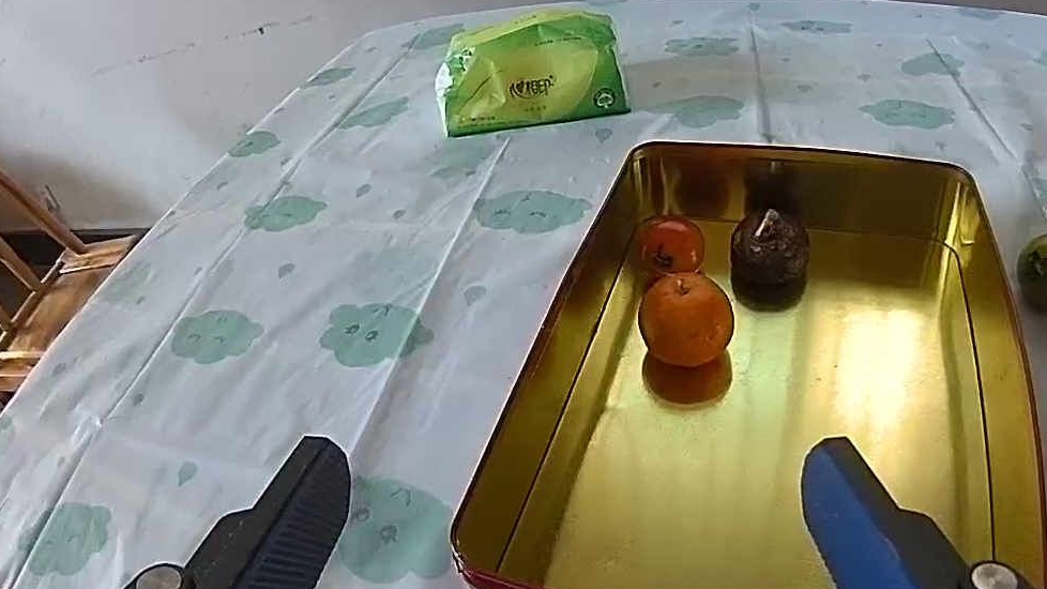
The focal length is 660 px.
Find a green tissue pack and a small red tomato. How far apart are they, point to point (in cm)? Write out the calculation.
Green tissue pack: at (546, 64), depth ≈ 45.2 cm
Small red tomato: at (671, 243), depth ≈ 30.7 cm
Gap in the image plane ≈ 14.8 cm
Depth gap = 45.2 - 30.7 = 14.5 cm
Straight-line distance = √(gap in the image plane² + depth gap²) = √(14.8² + 14.5²) = 20.7 cm
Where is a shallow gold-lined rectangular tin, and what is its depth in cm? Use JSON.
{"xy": [630, 519], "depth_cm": 22.8}
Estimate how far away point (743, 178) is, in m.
0.33
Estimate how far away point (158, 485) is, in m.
0.26
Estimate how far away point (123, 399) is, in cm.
30.9
